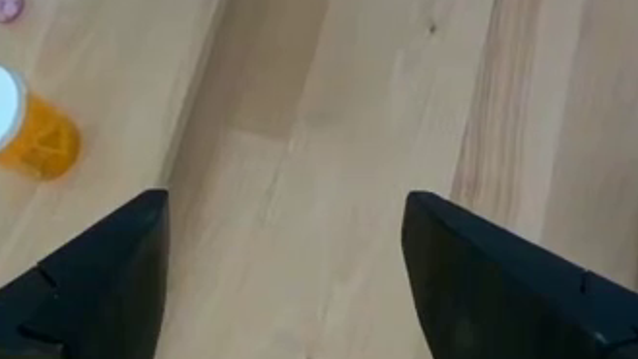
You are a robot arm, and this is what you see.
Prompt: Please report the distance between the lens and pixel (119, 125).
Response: It's roughly 337 mm from the lens.

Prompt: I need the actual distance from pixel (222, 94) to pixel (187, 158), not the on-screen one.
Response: I'd say 45 mm.

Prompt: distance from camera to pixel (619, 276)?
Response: Around 332 mm.

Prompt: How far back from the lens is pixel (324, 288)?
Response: Estimated at 346 mm.

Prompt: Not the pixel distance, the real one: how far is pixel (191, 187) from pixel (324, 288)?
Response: Just about 97 mm.

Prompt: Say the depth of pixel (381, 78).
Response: Approximately 371 mm.

